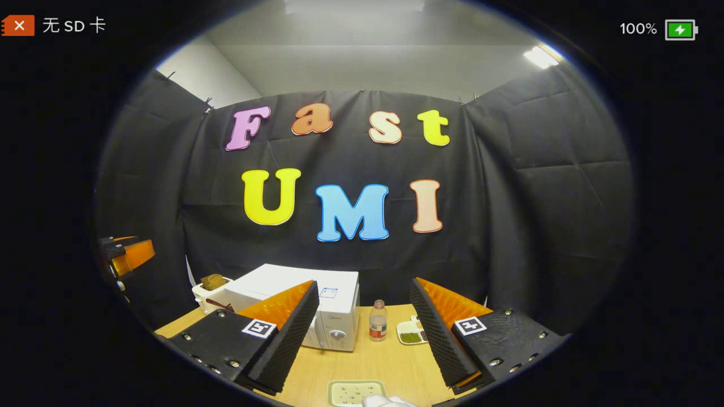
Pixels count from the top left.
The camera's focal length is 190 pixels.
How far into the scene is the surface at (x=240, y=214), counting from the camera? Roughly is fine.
about 801mm
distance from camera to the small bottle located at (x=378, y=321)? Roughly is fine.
about 462mm
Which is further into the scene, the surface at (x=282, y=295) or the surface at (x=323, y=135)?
the surface at (x=323, y=135)
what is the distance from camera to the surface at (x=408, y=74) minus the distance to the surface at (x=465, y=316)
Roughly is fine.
about 1294mm
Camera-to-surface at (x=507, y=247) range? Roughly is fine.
about 640mm
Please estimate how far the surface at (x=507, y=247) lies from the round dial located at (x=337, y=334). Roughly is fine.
about 820mm
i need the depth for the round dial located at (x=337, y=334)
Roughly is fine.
about 369mm
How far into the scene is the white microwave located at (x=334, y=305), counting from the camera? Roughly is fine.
about 396mm
